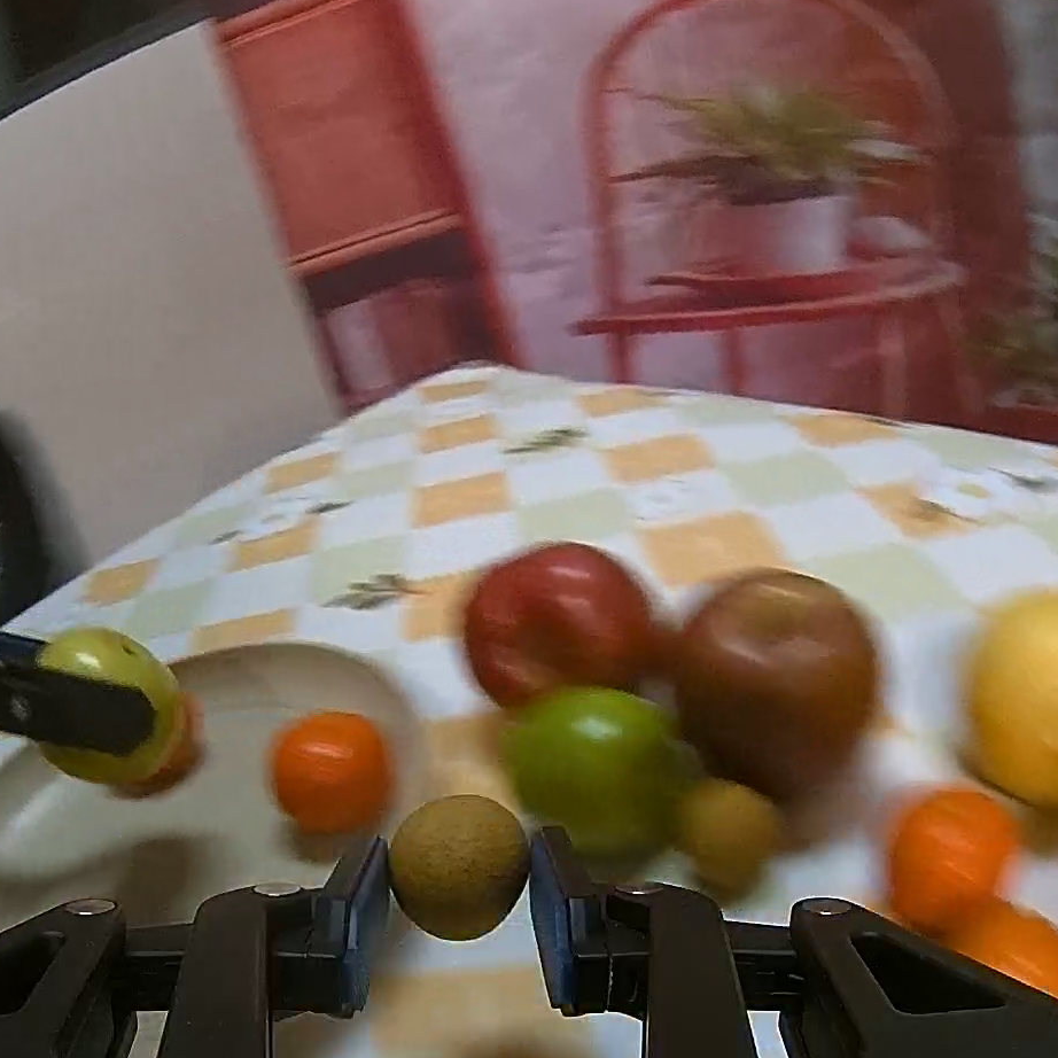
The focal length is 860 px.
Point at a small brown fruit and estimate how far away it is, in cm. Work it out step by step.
Position in the image: (460, 864)
Edges: (459, 795), (459, 941)
Size in pixels = 941 - 795 = 146 px
Physical size ≈ 2.5 cm
Distance from the camera = focal length · physical size / size in pixels = 860 · 2.5 / 146 = 14.7 cm
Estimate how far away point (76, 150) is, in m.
1.022
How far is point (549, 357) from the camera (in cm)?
89.1
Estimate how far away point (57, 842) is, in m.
0.298
